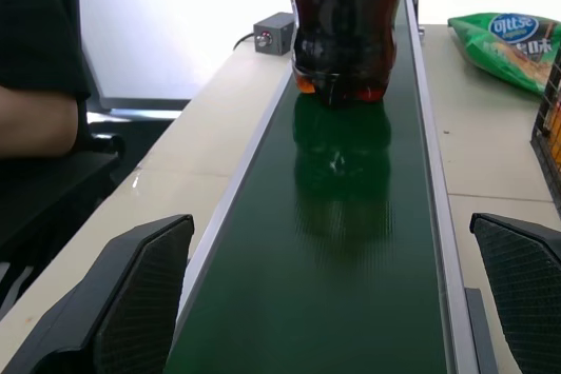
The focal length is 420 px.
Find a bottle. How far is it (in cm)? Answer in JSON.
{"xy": [342, 20], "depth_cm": 20.5}
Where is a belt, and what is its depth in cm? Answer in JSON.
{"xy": [326, 280], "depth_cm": 13.5}
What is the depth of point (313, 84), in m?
0.23
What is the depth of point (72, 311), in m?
0.06
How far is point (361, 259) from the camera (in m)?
0.14
